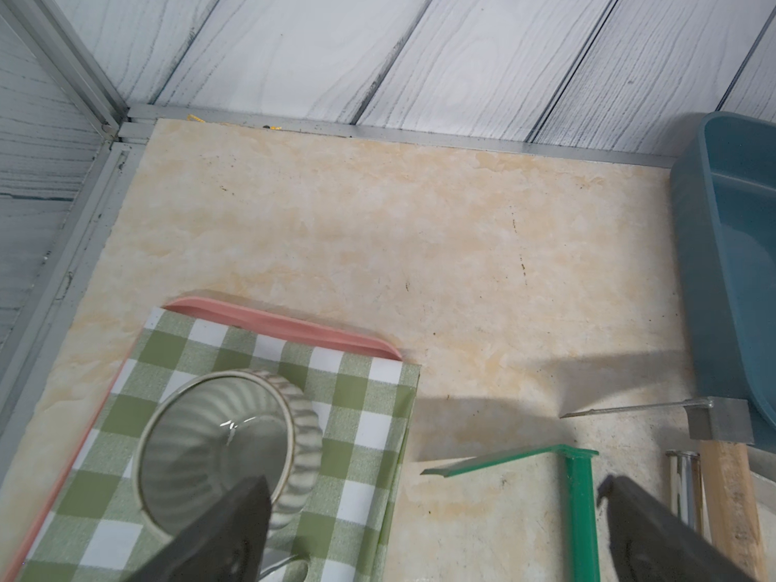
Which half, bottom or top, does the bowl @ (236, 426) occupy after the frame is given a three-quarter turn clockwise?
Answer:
bottom
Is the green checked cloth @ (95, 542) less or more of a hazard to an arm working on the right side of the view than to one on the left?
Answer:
less
